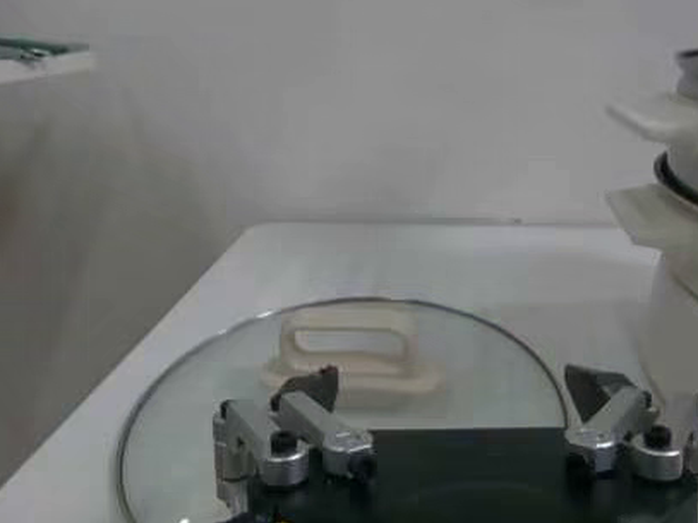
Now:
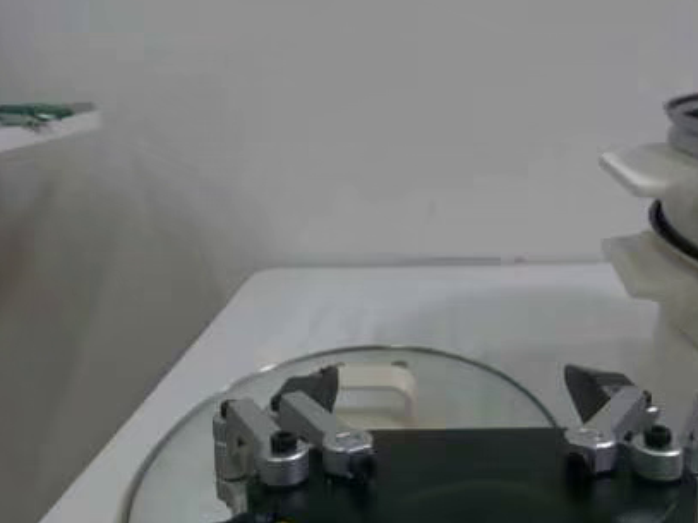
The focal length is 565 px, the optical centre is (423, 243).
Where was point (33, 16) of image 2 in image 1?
out of view
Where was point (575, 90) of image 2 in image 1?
[582, 46]
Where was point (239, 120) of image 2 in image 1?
[238, 68]
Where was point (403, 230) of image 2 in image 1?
[403, 186]
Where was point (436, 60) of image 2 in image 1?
[441, 11]
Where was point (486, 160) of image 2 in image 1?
[488, 116]
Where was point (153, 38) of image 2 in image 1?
out of view
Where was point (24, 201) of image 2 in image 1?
[18, 145]
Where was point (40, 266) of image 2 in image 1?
[34, 212]
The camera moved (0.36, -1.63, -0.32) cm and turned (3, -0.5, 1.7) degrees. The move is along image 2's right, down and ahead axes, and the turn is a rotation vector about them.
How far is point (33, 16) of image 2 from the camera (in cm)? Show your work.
In image 1: out of view, so can't triangulate
Depth ≈ 62.0 cm
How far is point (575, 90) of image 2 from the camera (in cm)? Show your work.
In image 1: (582, 46)
Lens distortion: small
Corrected for the turn = (582, 46) rotated by (-3, 0.5, -1.7) degrees = (579, 74)
Disparity in y = 74 − 90 = -16 px
Pixels from centre = 74 − 243 = -169 px
Depth = (focal length × move down − pixels from centre × move ahead) / disparity = (565 × (-1.63) − (-169) × (-0.32)) / (-16) = (-920.95 − 54.08) / (-16) = -975.03 / (-16) = 60.9 cm
